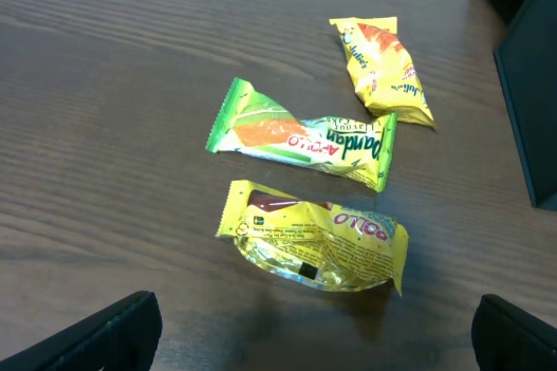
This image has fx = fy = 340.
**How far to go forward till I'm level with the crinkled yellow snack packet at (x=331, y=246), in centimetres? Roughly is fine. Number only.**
8

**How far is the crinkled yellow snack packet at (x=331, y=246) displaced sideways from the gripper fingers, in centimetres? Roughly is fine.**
right by 1

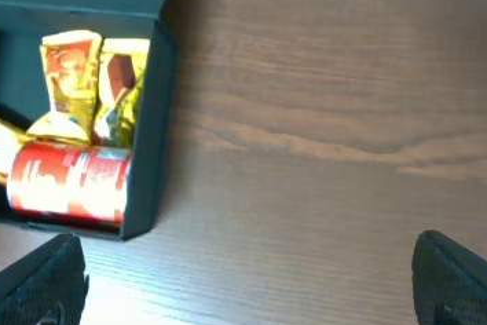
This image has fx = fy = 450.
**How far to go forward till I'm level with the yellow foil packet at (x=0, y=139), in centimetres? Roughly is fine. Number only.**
29

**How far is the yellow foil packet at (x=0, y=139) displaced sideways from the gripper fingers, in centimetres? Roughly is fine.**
left by 23

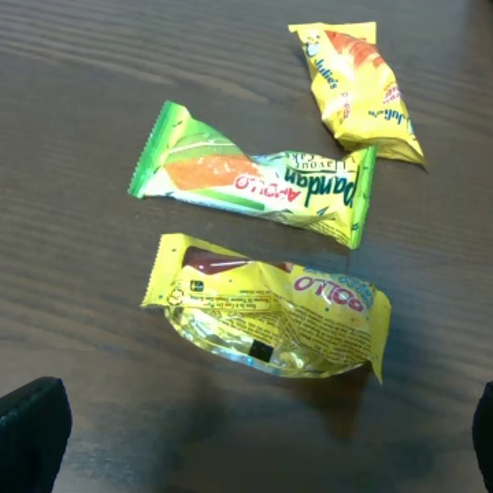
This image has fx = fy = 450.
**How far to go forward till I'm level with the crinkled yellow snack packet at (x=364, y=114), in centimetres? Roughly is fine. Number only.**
19

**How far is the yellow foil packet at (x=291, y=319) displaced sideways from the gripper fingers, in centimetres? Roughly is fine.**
right by 1

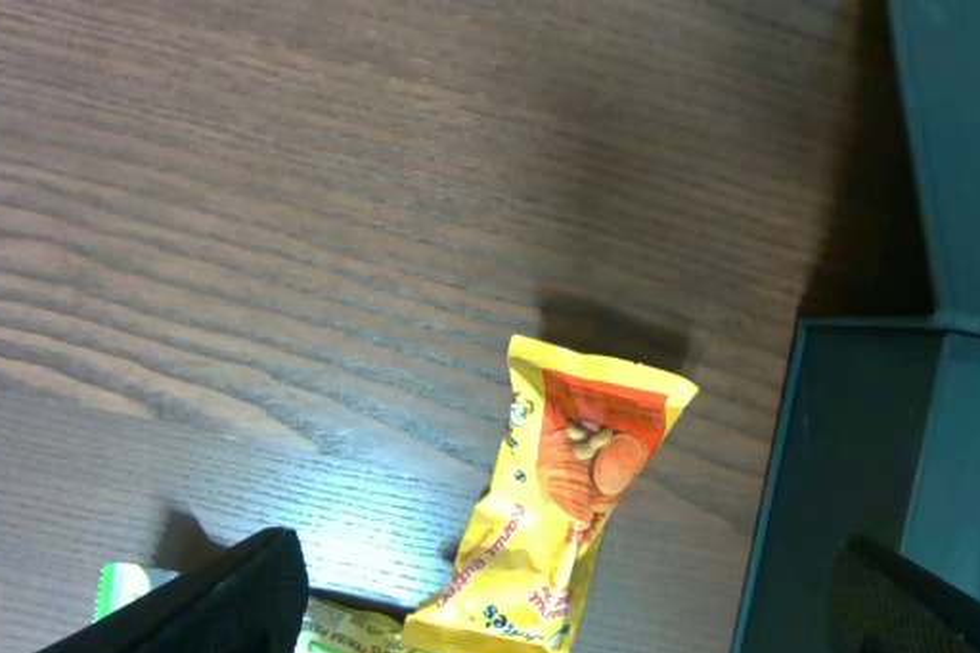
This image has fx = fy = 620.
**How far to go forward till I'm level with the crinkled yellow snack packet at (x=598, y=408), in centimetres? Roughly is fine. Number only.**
10

